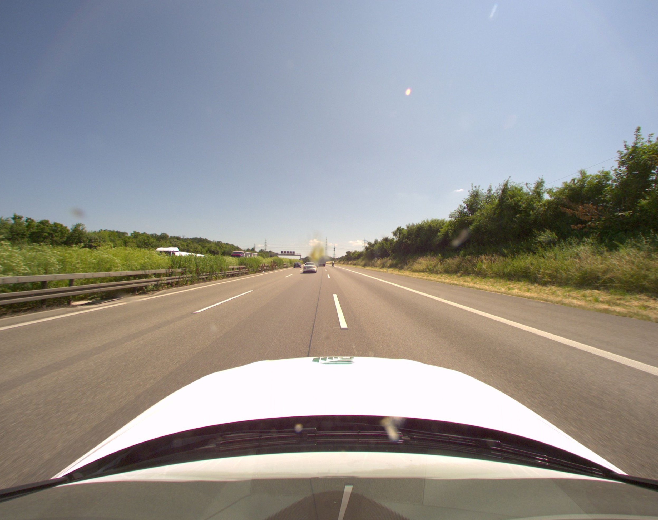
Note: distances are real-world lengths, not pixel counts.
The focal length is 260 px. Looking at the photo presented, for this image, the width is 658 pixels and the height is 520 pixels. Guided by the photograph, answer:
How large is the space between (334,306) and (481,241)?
21.4 m

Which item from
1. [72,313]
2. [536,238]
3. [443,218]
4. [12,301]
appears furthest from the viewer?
[443,218]

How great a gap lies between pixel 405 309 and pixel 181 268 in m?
14.3

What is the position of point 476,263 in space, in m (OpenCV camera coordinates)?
(11.77, 0.24, 20.31)

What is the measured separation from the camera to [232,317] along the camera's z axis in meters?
7.36

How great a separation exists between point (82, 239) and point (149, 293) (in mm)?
37252

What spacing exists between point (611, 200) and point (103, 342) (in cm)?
2334

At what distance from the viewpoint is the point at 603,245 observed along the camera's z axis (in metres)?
12.5

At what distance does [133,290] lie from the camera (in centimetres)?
1257

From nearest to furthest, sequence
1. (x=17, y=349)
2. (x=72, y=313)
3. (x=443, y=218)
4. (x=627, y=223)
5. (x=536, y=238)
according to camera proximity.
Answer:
(x=17, y=349), (x=72, y=313), (x=627, y=223), (x=536, y=238), (x=443, y=218)

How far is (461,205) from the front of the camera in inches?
1108

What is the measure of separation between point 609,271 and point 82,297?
21.1 m

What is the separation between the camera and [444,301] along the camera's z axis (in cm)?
964

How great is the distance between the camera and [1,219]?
92.1 feet

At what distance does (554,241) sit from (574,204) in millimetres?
2422

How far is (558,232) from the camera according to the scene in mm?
16774

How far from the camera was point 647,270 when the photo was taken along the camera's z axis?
9251 millimetres

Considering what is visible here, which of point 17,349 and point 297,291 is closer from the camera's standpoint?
point 17,349

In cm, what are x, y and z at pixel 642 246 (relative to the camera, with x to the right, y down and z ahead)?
(1295, -54, 1051)

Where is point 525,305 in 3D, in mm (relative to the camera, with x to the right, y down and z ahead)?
(6584, 1498, 8529)

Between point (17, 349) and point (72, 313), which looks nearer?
point (17, 349)

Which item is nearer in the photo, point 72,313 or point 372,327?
point 372,327

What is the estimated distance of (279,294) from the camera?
1195 centimetres
